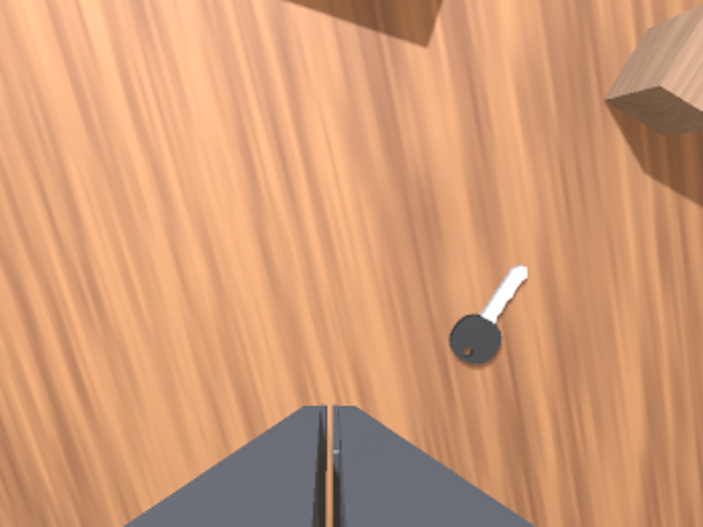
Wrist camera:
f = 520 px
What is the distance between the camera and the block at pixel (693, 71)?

I'd estimate 156 millimetres.

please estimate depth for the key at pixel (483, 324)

Depth: 197 millimetres.

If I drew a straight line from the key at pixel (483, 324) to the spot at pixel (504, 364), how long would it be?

Around 20 millimetres.

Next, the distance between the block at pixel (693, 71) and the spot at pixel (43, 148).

About 212 millimetres.

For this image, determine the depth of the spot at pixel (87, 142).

Around 183 millimetres.

